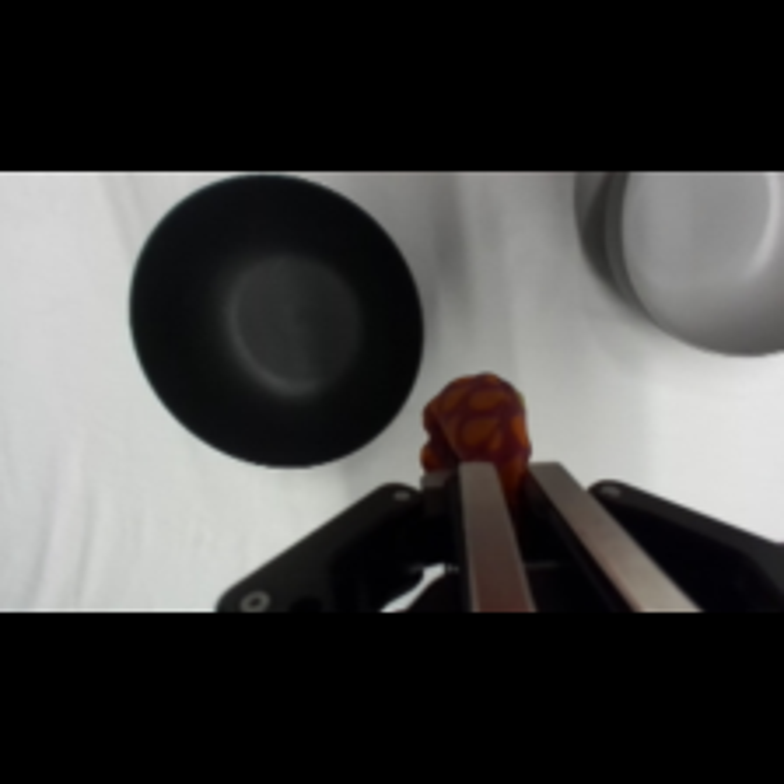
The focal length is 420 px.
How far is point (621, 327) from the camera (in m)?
0.320
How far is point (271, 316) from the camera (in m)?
0.311
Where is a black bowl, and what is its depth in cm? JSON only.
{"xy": [274, 320], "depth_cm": 31.1}
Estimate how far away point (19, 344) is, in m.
0.314
